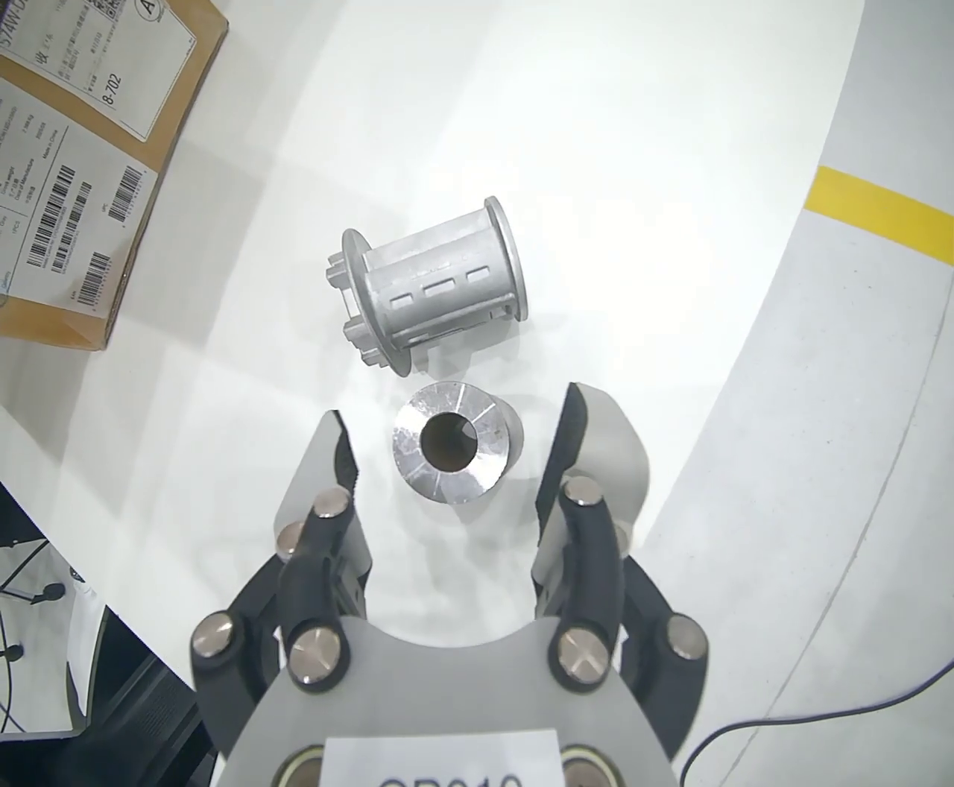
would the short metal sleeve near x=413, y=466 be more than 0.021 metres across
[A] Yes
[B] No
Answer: [A] Yes
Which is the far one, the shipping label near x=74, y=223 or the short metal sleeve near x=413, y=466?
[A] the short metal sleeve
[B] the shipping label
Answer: [B] the shipping label
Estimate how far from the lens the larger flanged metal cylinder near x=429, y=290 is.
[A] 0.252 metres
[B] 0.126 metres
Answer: [B] 0.126 metres
